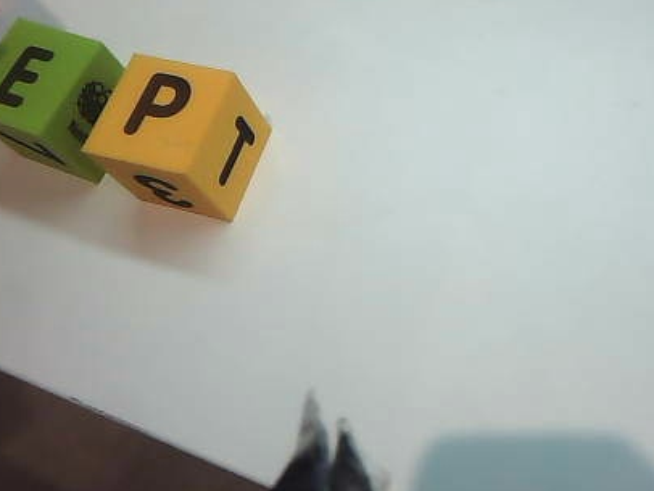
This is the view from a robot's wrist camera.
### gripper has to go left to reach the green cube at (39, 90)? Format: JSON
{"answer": true}

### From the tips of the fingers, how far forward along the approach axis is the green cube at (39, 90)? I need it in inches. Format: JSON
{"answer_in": 8.9}

